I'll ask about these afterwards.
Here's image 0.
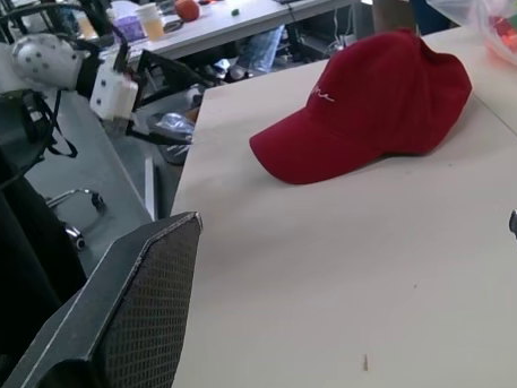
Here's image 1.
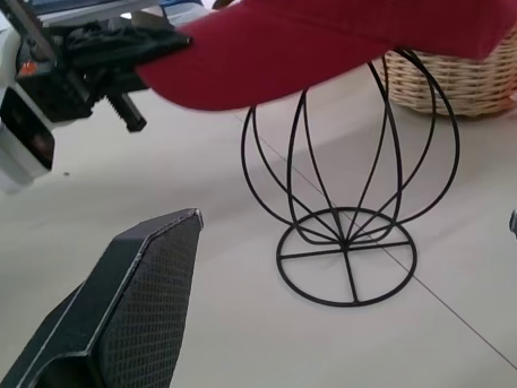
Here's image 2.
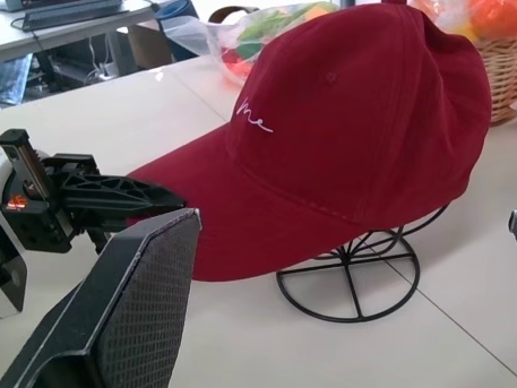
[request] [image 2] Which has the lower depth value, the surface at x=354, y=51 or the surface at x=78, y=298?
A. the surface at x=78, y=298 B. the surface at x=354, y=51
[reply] A
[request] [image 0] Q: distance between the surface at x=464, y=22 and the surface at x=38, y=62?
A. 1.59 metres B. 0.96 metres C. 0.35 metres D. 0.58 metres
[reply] D
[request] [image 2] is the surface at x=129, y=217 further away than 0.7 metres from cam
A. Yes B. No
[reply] B
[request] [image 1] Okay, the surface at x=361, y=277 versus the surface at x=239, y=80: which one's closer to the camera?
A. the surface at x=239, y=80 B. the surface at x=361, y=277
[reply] A
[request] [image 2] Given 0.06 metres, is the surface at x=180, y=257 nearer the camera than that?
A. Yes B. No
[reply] B
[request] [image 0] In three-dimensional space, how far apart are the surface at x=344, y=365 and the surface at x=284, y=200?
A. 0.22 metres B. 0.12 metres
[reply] A
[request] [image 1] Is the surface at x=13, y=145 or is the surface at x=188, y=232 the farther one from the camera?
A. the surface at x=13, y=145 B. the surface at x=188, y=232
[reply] A
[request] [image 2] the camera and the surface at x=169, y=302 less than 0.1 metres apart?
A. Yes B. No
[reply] A
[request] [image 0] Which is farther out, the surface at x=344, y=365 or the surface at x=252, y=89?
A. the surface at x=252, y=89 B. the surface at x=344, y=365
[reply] A
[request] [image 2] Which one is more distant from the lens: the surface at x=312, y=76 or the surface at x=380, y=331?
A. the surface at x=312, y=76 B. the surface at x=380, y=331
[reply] B
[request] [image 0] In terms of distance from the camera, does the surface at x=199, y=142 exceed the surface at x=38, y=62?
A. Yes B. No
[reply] A
